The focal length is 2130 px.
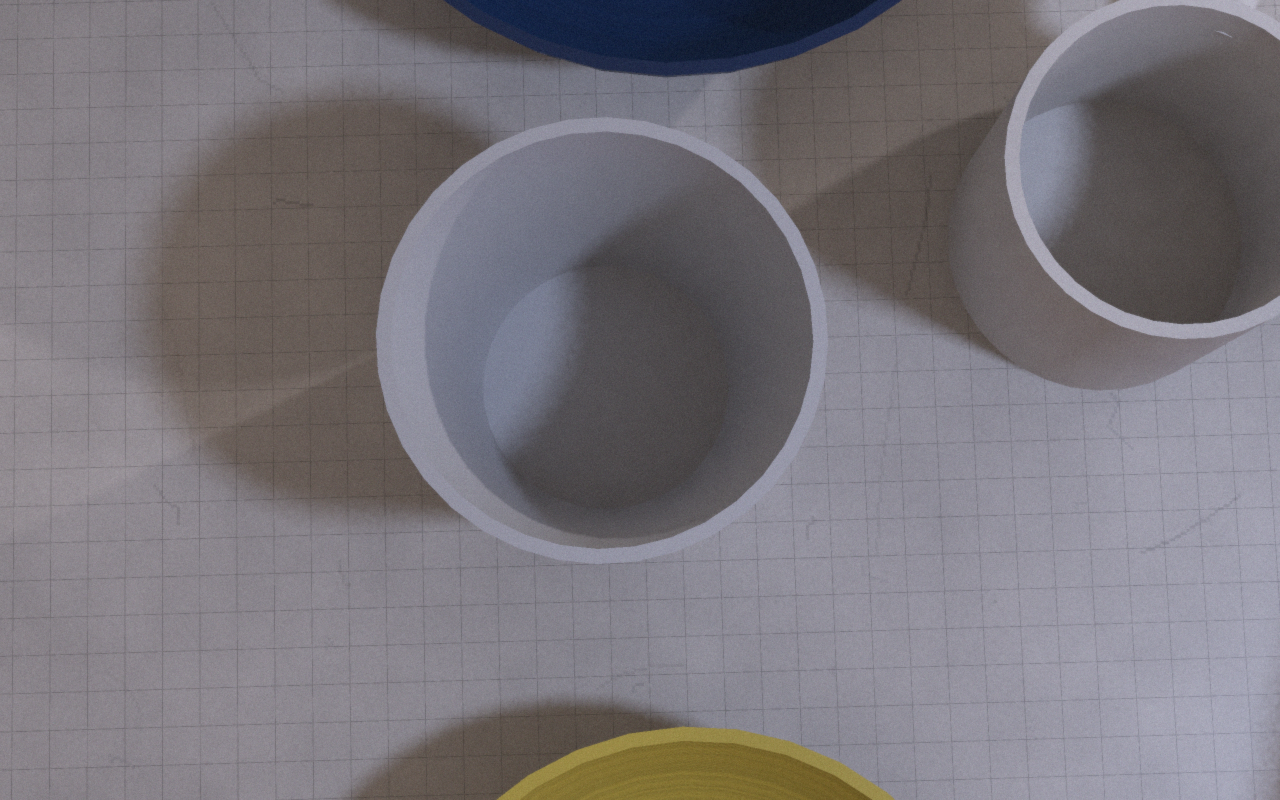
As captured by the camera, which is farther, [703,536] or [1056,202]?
[1056,202]

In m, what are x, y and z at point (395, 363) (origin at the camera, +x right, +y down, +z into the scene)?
(-0.049, -0.007, 0.432)

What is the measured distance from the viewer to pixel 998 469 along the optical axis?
0.51 meters

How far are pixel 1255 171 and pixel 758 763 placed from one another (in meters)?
0.18

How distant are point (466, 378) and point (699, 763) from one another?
0.333ft

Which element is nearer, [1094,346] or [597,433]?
[1094,346]

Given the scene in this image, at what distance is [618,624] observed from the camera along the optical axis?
50.0 cm

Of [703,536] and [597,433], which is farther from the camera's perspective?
[597,433]

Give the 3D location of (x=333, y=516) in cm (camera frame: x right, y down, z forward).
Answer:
(-7.2, 2.7, 50.3)

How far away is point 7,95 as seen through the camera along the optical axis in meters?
0.52

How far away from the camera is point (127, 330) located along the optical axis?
50.8 cm

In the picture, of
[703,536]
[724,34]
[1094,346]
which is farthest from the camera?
[724,34]

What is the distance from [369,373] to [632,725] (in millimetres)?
104

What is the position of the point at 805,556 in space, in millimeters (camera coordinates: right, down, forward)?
(39, 37, 502)

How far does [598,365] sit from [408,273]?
8.0 centimetres

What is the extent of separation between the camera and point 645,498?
1.640ft

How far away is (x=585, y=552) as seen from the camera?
16.72 inches

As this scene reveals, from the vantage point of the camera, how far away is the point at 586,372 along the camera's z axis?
50.3cm

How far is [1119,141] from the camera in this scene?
1.678 ft

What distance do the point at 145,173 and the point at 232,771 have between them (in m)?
0.14

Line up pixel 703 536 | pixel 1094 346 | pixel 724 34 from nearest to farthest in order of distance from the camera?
pixel 703 536 < pixel 1094 346 < pixel 724 34

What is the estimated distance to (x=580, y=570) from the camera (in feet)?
1.65
